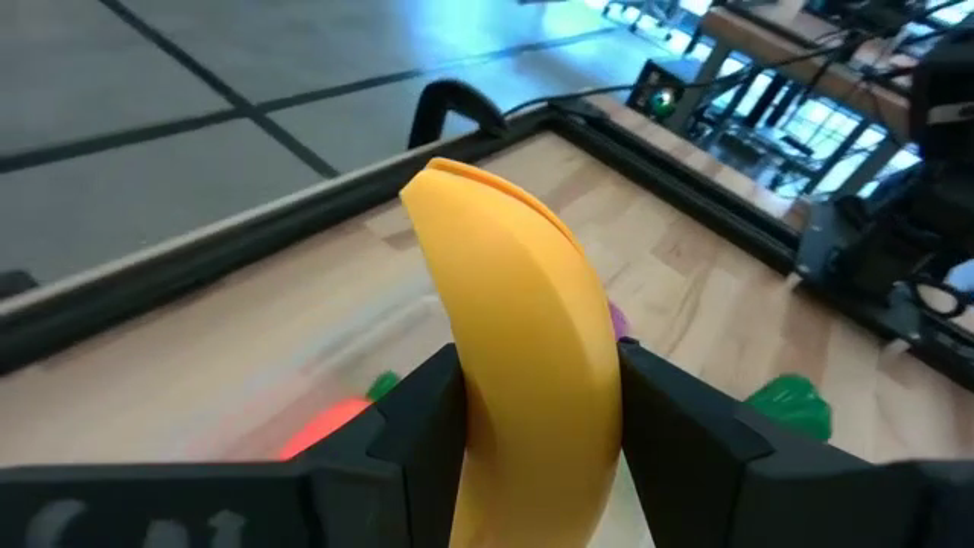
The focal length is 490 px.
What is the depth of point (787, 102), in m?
2.675
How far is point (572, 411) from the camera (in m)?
0.081
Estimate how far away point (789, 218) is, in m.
0.585
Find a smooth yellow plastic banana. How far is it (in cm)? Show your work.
Location: (515, 280)
Opposite edges: (461, 359), (613, 337)
Size in pixels = √((613 − 461)² + (359 − 337)²) = 154 px
True size ≈ 2.6 cm
Depth = focal length × true size / size in pixels = 490 × 2.6 / 154 = 8.3 cm
